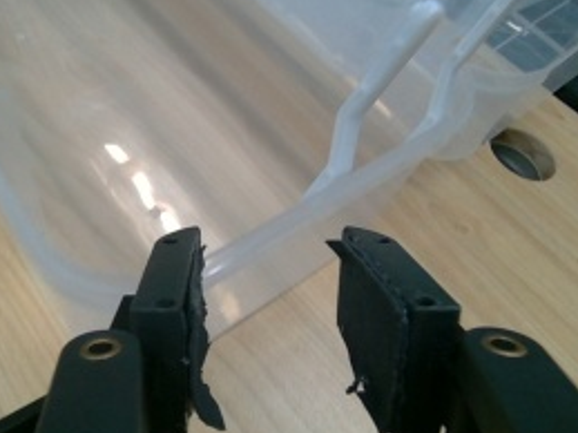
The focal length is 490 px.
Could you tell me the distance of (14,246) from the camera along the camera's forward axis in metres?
0.222

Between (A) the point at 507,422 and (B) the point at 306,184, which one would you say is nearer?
(A) the point at 507,422

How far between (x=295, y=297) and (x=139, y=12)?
23.7 cm

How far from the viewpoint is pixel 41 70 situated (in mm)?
289

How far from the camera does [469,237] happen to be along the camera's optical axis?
30.7 centimetres

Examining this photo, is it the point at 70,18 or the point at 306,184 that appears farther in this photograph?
the point at 70,18

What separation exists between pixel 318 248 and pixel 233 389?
8.7cm

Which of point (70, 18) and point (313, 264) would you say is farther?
point (70, 18)

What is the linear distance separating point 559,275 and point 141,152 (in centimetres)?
25.8

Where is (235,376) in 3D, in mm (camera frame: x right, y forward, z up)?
(-25, 219, -73)

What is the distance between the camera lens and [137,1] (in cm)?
34.9

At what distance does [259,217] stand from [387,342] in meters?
0.195

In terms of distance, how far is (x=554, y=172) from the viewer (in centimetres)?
36.5

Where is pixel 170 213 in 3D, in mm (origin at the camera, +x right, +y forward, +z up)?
(-64, 257, 2)

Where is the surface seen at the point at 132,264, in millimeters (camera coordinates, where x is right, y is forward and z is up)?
(-78, 234, -24)

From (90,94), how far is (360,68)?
0.635 feet

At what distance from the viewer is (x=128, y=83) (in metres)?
0.301

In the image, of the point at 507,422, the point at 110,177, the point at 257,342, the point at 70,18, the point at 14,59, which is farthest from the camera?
the point at 70,18

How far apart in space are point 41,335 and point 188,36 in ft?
0.755

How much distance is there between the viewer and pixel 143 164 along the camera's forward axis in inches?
10.63

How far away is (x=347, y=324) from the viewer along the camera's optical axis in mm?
97

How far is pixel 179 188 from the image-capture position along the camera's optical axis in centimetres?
26.7

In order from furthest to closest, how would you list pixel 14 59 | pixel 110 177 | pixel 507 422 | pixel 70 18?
pixel 70 18 > pixel 14 59 > pixel 110 177 > pixel 507 422
